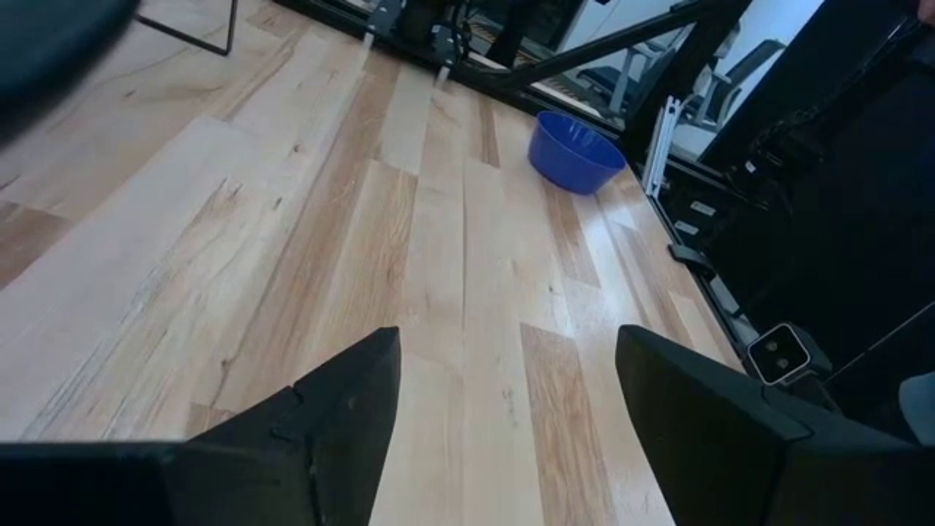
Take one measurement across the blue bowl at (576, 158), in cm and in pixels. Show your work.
Physical span ≈ 10.0 cm
Opposite edges: (534, 130), (607, 179)
Span in the image = √((607 - 534)² + (179 - 130)²) = 88 px
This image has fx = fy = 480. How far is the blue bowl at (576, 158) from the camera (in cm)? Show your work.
Depth = focal length × physical span / span in the image = 480 × 10.0 / 88 = 54.5 cm
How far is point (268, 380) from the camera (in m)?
0.227
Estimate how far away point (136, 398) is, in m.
0.196
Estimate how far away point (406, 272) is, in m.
0.327
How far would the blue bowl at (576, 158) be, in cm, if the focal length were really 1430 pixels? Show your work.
Depth = focal length × physical span / span in the image = 1430 × 10.0 / 88 = 162.5 cm
